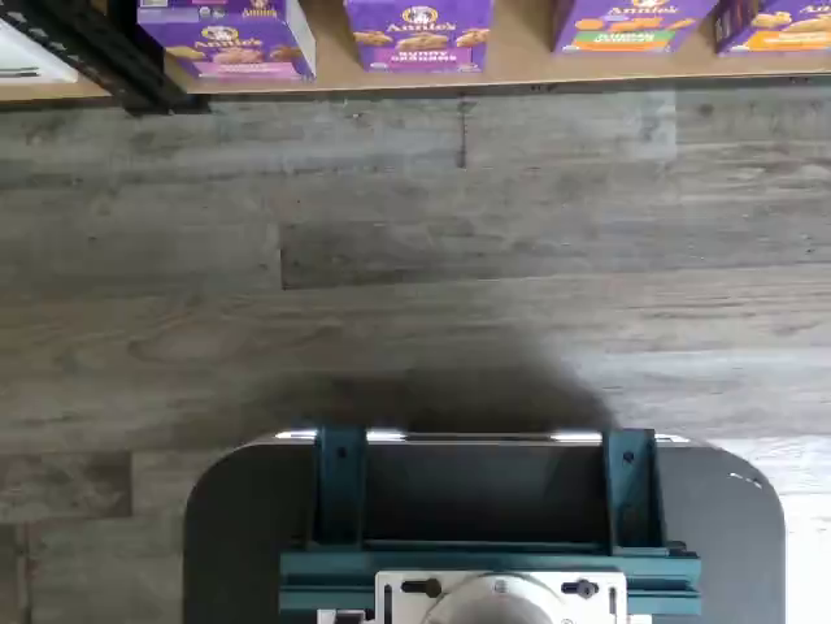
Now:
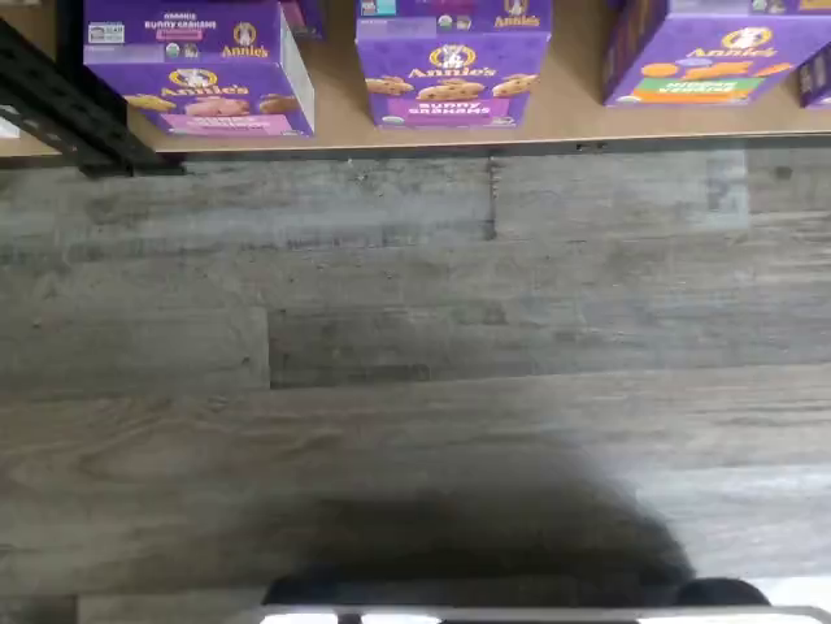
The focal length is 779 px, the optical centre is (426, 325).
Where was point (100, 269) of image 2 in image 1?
[143, 191]
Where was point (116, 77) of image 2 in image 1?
[161, 33]
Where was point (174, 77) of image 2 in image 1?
[205, 33]
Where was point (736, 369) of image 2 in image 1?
[661, 273]
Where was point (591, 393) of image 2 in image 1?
[542, 293]
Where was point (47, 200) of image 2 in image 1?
[98, 135]
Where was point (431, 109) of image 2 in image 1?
[409, 57]
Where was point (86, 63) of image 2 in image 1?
[139, 22]
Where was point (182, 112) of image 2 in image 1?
[210, 60]
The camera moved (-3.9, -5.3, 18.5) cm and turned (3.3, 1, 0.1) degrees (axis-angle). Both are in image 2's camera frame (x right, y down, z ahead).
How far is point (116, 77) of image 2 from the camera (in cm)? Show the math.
Match in image 1: (161, 33)
Lens distortion: small
Without the rotation = (161, 33) rotated by (-3.3, -1, -0.1) degrees = (151, 82)
Shift in x = 151 − 116 = 35 px
Pixels from centre = 151 − 426 = -275 px
Depth = (focal length × move right − pixels from centre × move ahead) ÷ shift = (779 × (-3.9) − (-275) × 18.5) ÷ 35 = (-3038.1 − (-5087.5)) ÷ 35 = 2049.4 ÷ 35 = 58.6 cm
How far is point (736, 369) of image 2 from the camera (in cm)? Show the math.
Match in image 1: (661, 273)
Lens distortion: small
Without the rotation = (661, 273) rotated by (-3.3, -1, -0.1) degrees = (646, 318)
Shift in x = 646 − 736 = -90 px
Pixels from centre = 646 − 426 = 220 px
Depth = (focal length × move right − pixels from centre × move ahead) ÷ shift = (779 × (-3.9) − 220 × 18.5) ÷ (-90) = (-3038.1 − 4070) ÷ (-90) = -7108.1 ÷ (-90) = 79.0 cm
